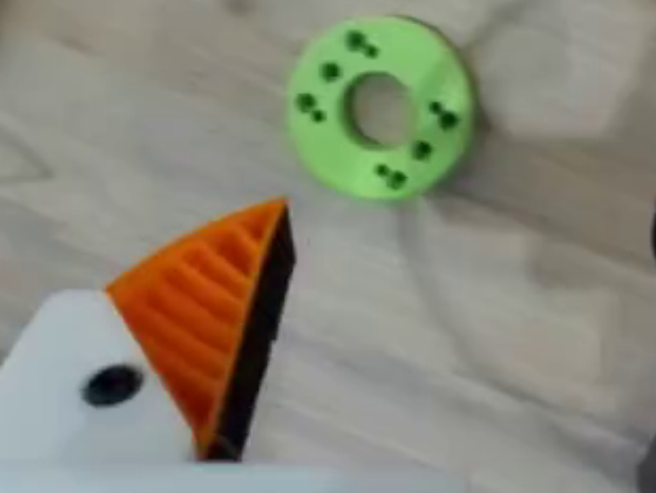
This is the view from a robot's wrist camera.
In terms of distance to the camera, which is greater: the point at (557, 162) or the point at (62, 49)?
point at (62, 49)

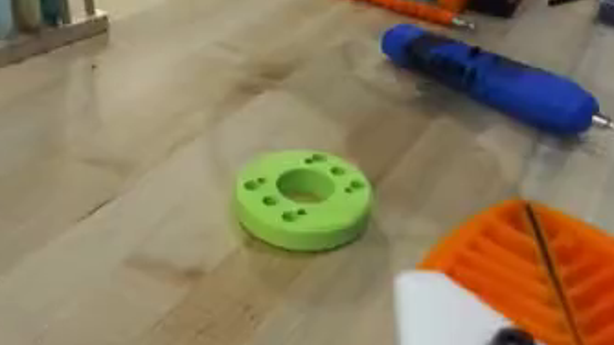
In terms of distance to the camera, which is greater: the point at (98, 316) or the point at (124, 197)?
point at (124, 197)

